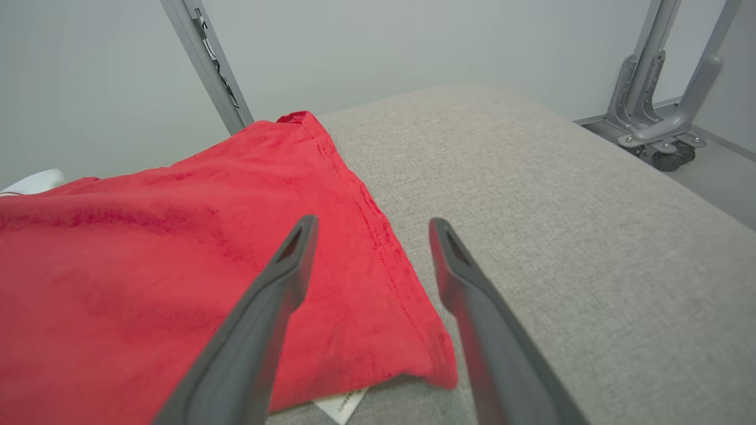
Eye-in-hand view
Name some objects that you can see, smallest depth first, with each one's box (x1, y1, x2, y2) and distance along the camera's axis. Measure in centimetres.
1. white object: [313, 387, 369, 425], 12.7 cm
2. red cloth: [0, 112, 457, 424], 17.7 cm
3. gray metal caster stand: [605, 50, 722, 172], 63.8 cm

